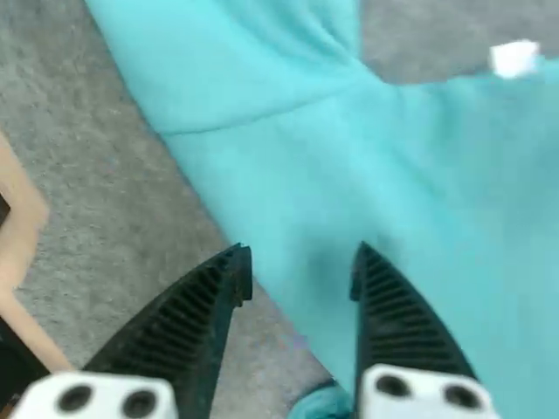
**Looking at the small white tag located at (515,57), how wide is it?**
0.018 m

**Find the distance between the teal shirt located at (393,157) and the small white tag located at (515,57).
A) 0.032 m B) 0.010 m C) 0.055 m D) 0.018 m**
C)

**Camera distance of the small white tag located at (515,57)?
A) 0.067 m B) 0.145 m**
B)

